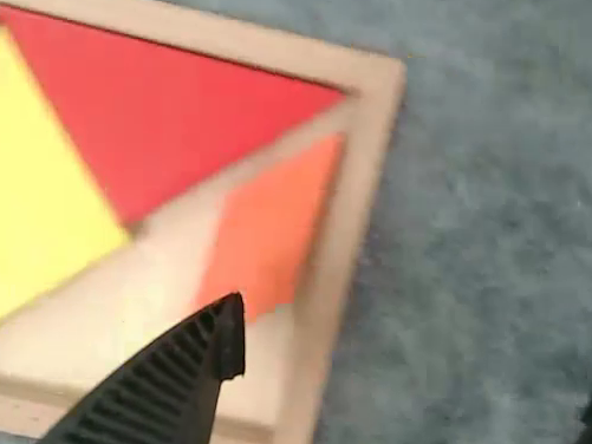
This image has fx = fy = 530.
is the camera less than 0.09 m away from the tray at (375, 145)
no
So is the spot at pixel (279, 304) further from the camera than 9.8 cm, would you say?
yes
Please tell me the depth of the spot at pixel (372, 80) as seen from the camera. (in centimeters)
About 14.6 cm from the camera.
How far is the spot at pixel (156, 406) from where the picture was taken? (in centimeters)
Estimated at 9.0 cm.
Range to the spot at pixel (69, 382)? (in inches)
Depth: 5.9 in.
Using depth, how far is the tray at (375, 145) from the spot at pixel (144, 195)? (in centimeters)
Approximately 6.4 cm.
